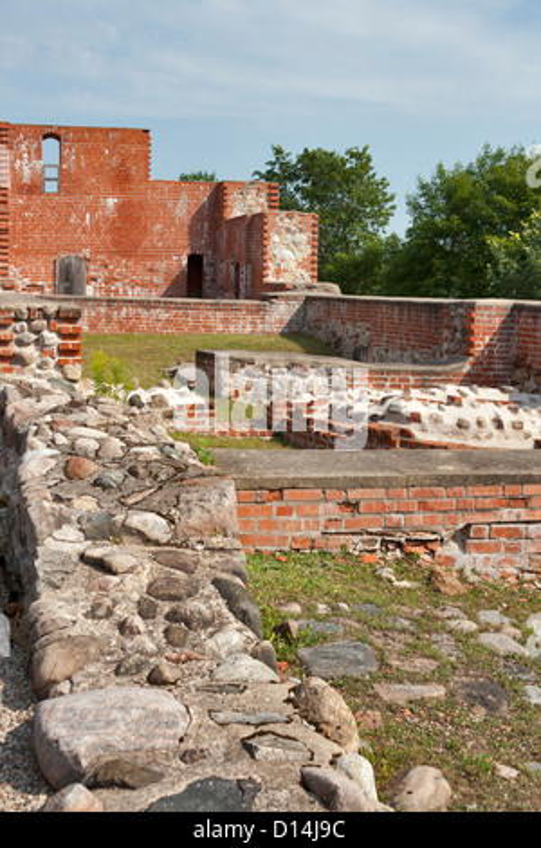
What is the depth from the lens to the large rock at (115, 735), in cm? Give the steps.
Opposite edges: (36, 756), (184, 706)
Real size across the view ≈ 33.7 cm
Size in pixels = √((184 - 36)² + (756 - 706)²) = 156 px
Focal length ≈ 870 px
Depth = focal length × real size / size in pixels = 870 × 33.7 / 156 = 187.9 cm
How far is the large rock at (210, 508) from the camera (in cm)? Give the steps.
Opposite edges: (176, 508), (237, 508)
Real size across the view ≈ 22.3 cm
Size in pixels = 237 - 176 = 61 px
Depth = focal length × real size / size in pixels = 870 × 22.3 / 61 = 318.0 cm
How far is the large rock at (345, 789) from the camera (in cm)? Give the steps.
Opposite edges: (301, 769), (390, 809)
Real size across the view ≈ 19.2 cm
Size in pixels = √((390 - 301)² + (809 - 769)²) = 98 px
Depth = focal length × real size / size in pixels = 870 × 19.2 / 98 = 170.4 cm
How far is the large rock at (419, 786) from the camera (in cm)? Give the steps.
Opposite edges: (389, 791), (451, 791)
Real size across the view ≈ 15.6 cm
Size in pixels = 451 - 389 = 62 px
Depth = focal length × real size / size in pixels = 870 × 15.6 / 62 = 218.9 cm
